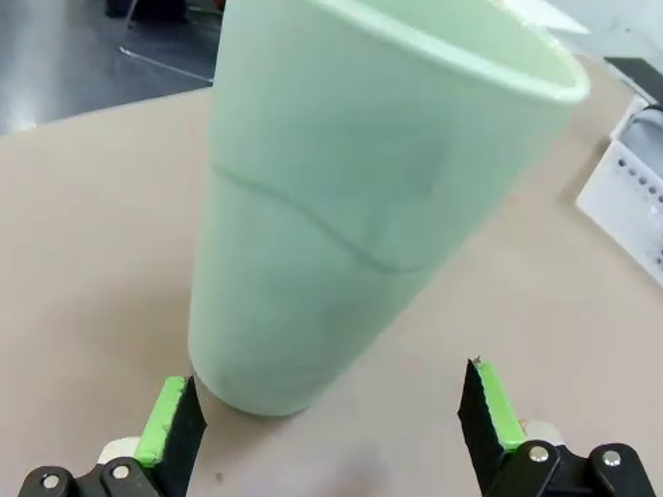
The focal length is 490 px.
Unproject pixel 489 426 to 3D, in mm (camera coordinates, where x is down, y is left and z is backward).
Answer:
(44, -40, -111)

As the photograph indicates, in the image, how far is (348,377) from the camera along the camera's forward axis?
21.6cm

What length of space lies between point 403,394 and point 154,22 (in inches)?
104.70

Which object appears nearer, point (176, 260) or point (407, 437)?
point (407, 437)

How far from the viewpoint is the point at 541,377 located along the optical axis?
0.838 feet

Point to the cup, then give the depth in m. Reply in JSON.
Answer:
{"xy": [360, 161], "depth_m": 0.089}

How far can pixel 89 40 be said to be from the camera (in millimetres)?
2095

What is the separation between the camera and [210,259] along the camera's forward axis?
0.137 metres

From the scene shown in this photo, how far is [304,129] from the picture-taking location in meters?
0.089

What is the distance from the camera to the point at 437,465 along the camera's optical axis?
19.9 centimetres

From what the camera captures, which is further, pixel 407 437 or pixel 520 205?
pixel 520 205

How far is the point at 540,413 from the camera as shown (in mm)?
237

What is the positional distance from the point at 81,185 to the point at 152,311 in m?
0.089

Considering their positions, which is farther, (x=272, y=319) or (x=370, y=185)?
(x=272, y=319)

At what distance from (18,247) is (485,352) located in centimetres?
24.6

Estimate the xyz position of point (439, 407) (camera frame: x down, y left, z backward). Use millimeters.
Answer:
(76, -53, -221)

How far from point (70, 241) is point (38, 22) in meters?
2.694

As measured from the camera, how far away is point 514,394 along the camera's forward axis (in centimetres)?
24.0
